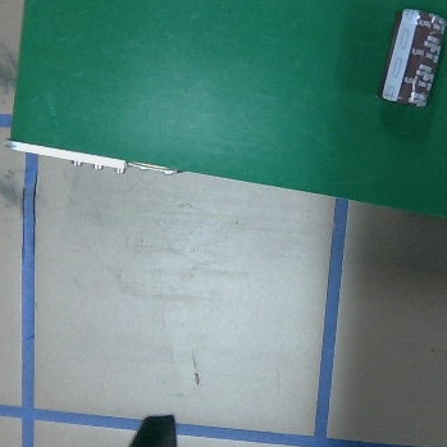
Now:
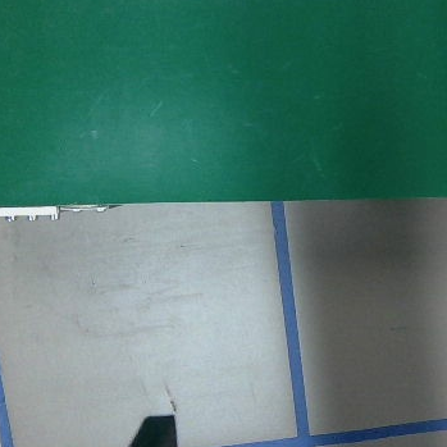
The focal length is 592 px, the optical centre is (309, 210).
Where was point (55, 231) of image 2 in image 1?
[115, 182]
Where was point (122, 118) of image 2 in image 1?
[207, 84]
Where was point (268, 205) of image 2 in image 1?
[333, 200]
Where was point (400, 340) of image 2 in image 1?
[438, 362]
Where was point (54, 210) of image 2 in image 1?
[121, 164]
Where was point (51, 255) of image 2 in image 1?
[106, 205]
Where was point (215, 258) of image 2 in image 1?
[268, 241]
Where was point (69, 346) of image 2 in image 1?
[106, 298]
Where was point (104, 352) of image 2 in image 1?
[139, 312]
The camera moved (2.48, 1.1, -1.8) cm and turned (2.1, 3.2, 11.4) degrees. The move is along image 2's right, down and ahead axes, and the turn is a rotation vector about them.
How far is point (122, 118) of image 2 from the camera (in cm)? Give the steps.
Same point in image 1: (207, 84)
Lens distortion: small
Corrected for the turn = (207, 84) rotated by (-2.1, -3.2, -11.4) degrees = (153, 131)
Shift in x = 153 - 122 = 31 px
Pixels from centre = 153 - 309 = -156 px
Depth = (focal length * move right - pixels from centre * move ahead) / shift = (592 * 2.48 - (-156) * (-1.8)) / 31 = (1468.16 - 280.8) / 31 = 1187.36 / 31 = 38.3 cm
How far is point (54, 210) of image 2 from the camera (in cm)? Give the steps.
Same point in image 1: (121, 164)
Lens distortion: small
Corrected for the turn = (121, 164) rotated by (-2.1, -3.2, -11.4) degrees = (81, 227)
Shift in x = 81 - 54 = 27 px
Pixels from centre = 81 - 309 = -228 px
Depth = (focal length * move right - pixels from centre * move ahead) / shift = (592 * 2.48 - (-228) * (-1.8)) / 27 = (1468.16 - 410.4) / 27 = 1057.76 / 27 = 39.2 cm
